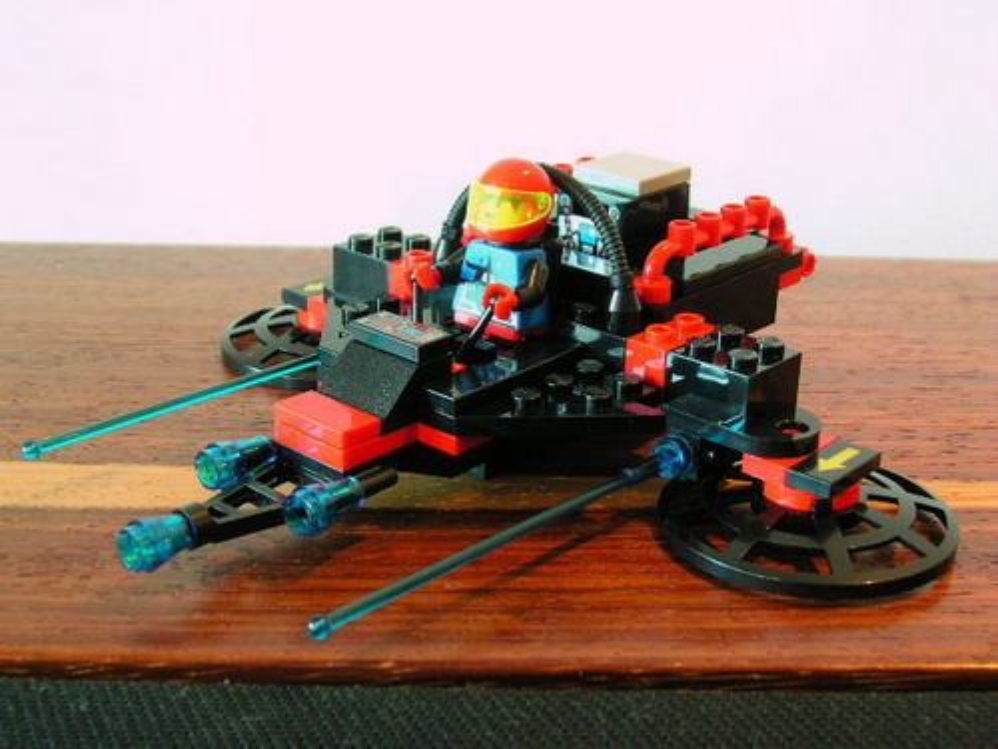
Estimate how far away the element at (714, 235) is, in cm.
26.0
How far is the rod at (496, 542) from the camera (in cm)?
20.1
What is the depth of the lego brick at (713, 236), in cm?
26.0
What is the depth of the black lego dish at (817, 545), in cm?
22.7
